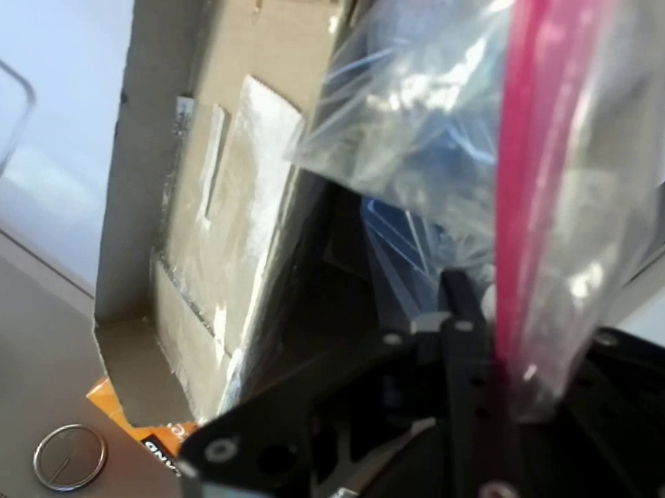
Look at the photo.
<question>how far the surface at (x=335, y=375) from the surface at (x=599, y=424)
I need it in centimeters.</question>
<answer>Estimated: 5.0 cm.</answer>
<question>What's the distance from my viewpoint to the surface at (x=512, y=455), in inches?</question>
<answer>2.9 in, roughly.</answer>
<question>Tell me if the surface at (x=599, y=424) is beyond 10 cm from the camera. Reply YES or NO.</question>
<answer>NO.</answer>
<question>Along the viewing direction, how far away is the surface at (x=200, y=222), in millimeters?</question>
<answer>248 mm from the camera.</answer>
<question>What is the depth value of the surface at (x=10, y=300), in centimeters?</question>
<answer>Around 46.3 cm.</answer>
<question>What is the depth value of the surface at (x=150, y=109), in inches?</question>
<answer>Somewhere near 9.8 in.</answer>
